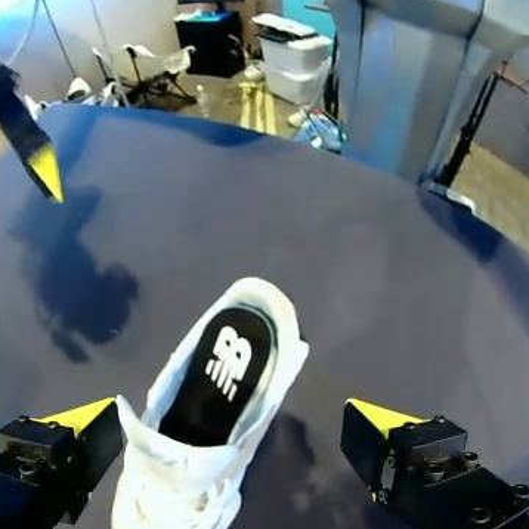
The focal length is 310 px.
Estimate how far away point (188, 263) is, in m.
0.379
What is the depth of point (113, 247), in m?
0.406
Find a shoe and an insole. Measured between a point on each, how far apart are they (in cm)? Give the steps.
Shoe: pixel (216, 396), depth ≈ 25.1 cm
Insole: pixel (232, 349), depth ≈ 24.4 cm
Offset across the image ≈ 4.5 cm
Depth offset = 25.1 − 24.4 = 0.7 cm
Distance = √(offset across the image² + depth offset²) = √(4.5² + 0.7²) = 4.6 cm
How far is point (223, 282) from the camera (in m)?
0.361
